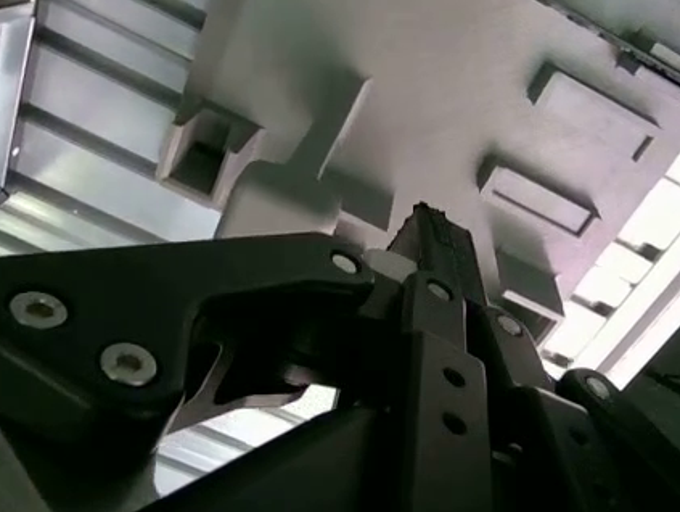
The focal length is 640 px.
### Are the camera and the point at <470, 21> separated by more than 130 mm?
Yes.

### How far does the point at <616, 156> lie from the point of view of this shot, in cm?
29 cm from the camera.

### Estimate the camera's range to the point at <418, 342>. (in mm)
Its depth is about 100 mm.

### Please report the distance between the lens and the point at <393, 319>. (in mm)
Looks like 114 mm.

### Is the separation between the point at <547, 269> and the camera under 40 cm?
Yes.

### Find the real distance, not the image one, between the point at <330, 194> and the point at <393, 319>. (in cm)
Roughly 7 cm.

